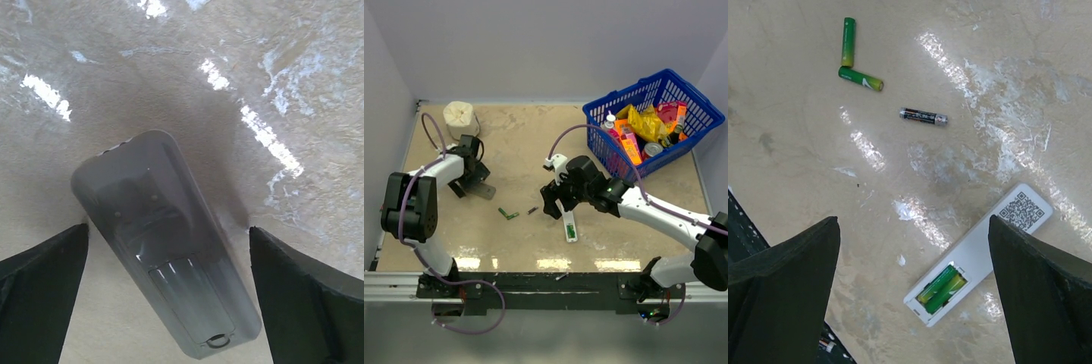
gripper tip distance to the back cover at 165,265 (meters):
0.020
